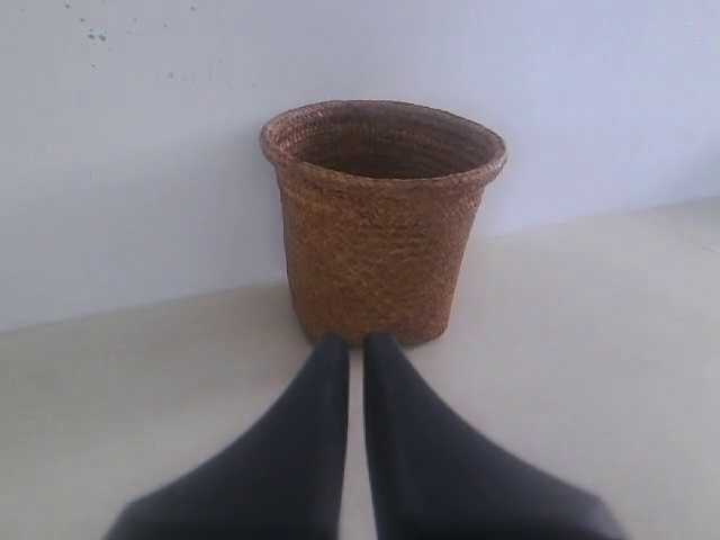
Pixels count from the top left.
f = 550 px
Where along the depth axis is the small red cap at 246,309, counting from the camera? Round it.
I don't see the small red cap anywhere in the frame.

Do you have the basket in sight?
Yes.

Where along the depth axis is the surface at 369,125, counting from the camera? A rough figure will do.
The depth is 675 mm.

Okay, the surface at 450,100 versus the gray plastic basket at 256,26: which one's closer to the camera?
This photo doesn't show any gray plastic basket.

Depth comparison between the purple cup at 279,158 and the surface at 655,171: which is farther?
The camera can't see the purple cup from here.

